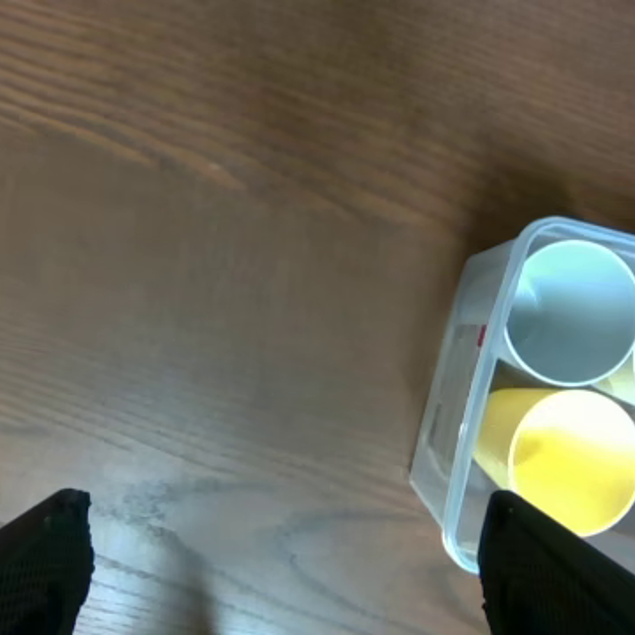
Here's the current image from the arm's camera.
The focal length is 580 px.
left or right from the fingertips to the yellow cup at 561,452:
right
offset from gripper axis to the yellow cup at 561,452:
164 mm right, then 142 mm down
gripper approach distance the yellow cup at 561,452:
191 mm
